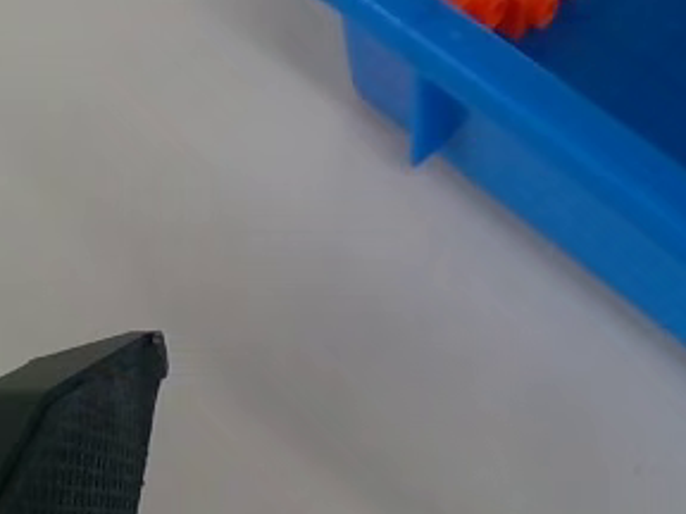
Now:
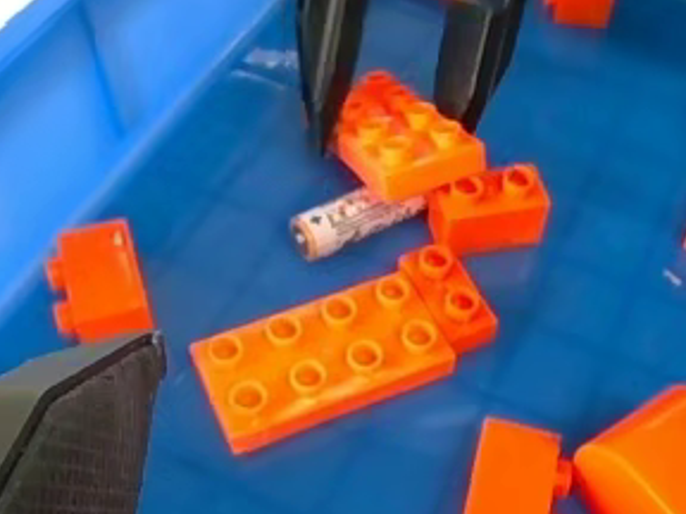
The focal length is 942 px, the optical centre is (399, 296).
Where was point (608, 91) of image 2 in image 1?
out of view
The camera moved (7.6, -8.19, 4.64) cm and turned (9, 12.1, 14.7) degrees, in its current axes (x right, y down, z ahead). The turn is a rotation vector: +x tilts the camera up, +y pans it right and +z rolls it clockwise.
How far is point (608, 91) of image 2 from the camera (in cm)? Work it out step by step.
In image 1: out of view, so can't triangulate
Depth ≈ 30.4 cm
